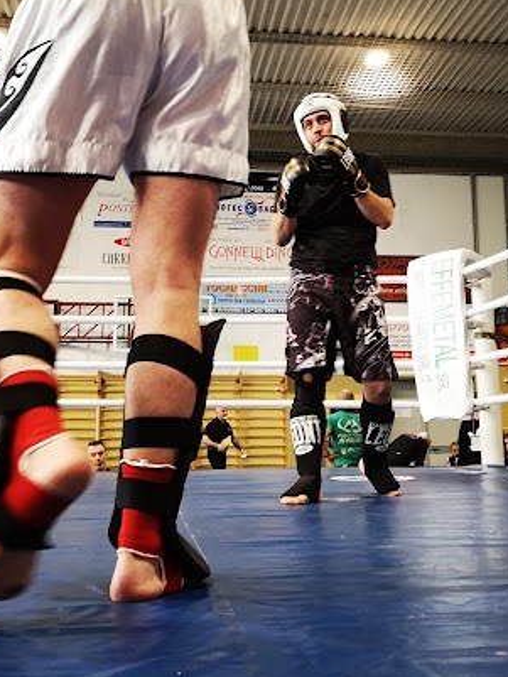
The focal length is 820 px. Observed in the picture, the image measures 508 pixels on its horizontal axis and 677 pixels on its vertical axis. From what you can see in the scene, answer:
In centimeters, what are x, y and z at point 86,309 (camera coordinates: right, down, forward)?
(-192, -33, 937)

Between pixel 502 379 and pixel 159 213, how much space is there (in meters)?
9.41

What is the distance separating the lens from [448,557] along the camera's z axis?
4.18ft

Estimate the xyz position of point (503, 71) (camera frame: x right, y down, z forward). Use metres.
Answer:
(2.61, -2.78, 8.46)

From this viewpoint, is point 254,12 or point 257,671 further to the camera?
point 254,12

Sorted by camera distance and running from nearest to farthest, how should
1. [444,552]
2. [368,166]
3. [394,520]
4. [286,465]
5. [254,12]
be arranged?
[444,552], [394,520], [368,166], [254,12], [286,465]

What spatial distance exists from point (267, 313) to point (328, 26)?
3288 millimetres

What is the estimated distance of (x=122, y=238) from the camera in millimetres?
9464

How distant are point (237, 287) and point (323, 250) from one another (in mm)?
7060

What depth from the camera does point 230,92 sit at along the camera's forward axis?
40.9 inches

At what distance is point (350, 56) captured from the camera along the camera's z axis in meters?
8.13

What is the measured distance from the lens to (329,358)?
2.58 m

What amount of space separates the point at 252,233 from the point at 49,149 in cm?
885

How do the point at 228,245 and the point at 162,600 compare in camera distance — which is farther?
the point at 228,245

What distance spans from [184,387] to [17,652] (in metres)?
0.37

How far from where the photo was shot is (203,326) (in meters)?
1.10

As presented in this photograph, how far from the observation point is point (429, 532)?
1.59m

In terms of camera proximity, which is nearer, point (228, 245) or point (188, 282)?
point (188, 282)

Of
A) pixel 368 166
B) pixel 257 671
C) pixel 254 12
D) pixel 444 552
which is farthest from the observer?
pixel 254 12

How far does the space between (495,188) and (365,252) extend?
8461 millimetres

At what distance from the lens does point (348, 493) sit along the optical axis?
103 inches

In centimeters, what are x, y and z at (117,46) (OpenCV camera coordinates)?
(-16, -35, 96)

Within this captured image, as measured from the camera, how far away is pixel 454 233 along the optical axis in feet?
33.3
